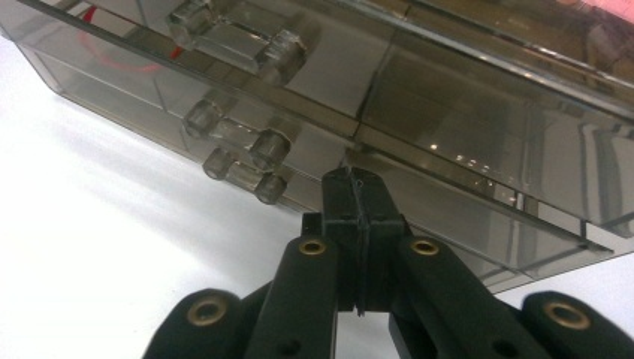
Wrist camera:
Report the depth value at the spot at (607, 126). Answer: 2.6 inches.
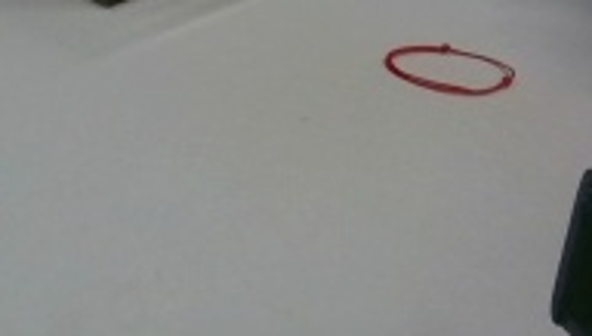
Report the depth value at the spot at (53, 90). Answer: 10.8 inches.
